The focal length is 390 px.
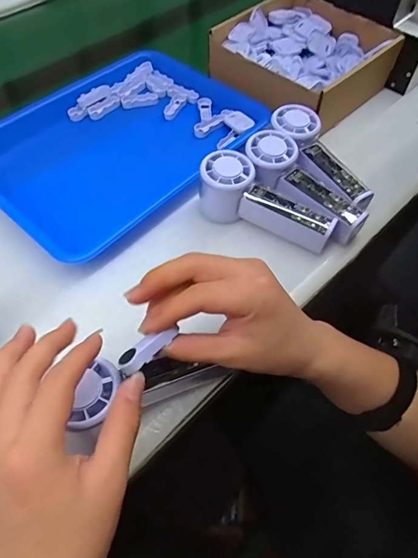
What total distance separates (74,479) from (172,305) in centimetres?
12.0

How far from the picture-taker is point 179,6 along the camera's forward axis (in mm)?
1023

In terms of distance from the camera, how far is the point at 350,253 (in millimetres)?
428

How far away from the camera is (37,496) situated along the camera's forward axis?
0.191 m

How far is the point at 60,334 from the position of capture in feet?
0.862

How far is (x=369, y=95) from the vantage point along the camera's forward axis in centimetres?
60.8

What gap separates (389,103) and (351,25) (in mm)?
125

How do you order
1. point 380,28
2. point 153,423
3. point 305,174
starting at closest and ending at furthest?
point 153,423, point 305,174, point 380,28

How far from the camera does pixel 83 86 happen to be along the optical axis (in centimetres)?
56.2

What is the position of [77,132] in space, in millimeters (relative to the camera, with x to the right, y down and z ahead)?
(-179, -198, 539)

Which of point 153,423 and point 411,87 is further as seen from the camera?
point 411,87

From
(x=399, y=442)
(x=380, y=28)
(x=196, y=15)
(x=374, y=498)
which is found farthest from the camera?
(x=196, y=15)

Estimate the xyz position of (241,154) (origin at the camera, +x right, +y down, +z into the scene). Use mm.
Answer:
(36, -134, 431)

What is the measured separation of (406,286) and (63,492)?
530 mm

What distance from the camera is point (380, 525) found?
479mm

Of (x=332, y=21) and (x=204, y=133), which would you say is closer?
(x=204, y=133)

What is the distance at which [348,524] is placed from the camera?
0.496 m

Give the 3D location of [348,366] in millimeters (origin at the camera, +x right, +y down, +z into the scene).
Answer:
(114, 72, 315)

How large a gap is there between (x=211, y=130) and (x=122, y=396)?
0.399 metres

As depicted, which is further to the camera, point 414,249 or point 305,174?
point 414,249

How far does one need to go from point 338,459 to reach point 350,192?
1.139 feet

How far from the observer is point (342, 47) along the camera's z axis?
1.978 ft

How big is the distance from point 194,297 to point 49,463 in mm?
130
